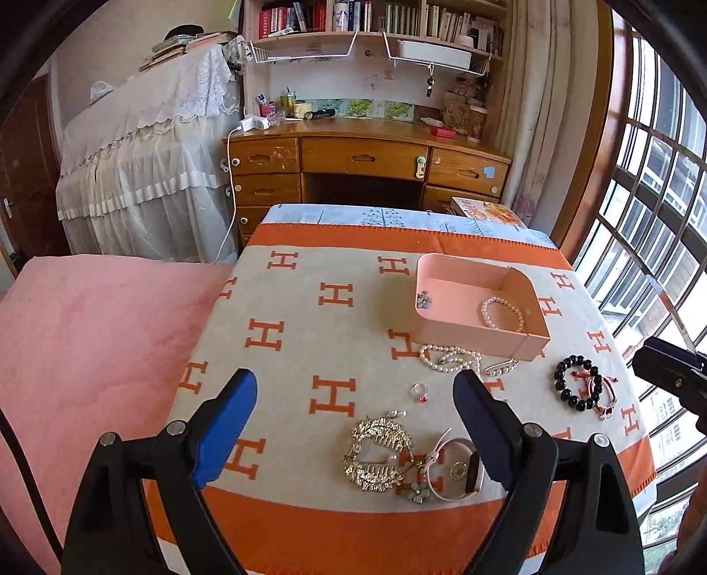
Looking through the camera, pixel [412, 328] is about 0.315 m away.
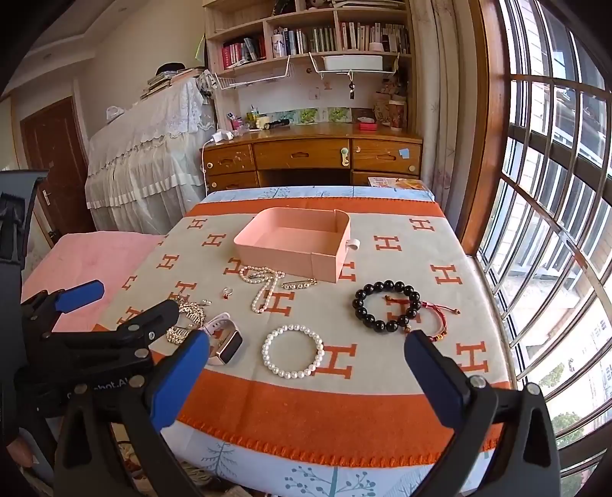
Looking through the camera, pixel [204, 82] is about 0.997 m away.
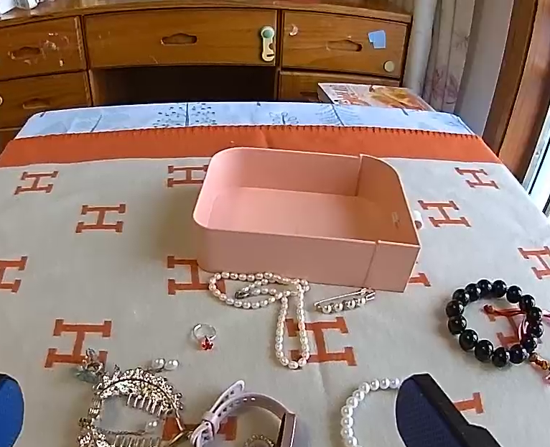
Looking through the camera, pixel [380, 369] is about 0.292 m away.
